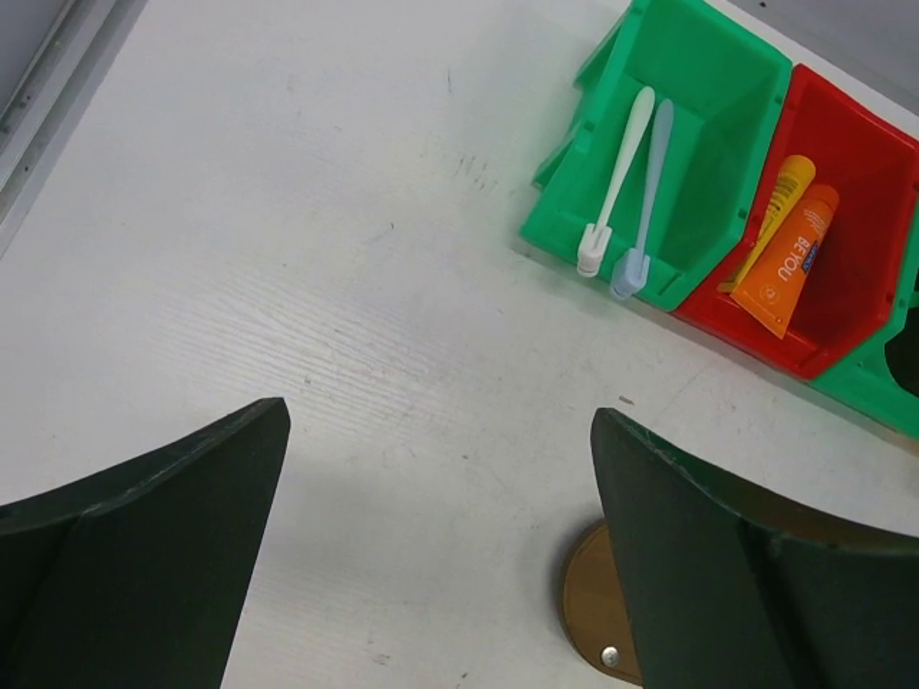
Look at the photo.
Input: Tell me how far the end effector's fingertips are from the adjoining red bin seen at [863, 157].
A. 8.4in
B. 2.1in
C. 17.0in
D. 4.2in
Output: C. 17.0in
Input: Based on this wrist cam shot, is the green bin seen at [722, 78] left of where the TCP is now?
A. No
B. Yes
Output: A. No
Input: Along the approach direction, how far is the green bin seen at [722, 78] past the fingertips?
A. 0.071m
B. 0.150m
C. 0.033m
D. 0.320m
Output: D. 0.320m
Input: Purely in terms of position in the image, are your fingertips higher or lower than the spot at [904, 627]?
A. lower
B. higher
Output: B. higher
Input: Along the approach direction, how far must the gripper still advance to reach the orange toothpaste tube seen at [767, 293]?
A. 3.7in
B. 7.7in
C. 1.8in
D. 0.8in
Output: B. 7.7in
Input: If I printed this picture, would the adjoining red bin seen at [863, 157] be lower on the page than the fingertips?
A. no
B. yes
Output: A. no
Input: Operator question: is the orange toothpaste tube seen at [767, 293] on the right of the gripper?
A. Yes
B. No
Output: A. Yes
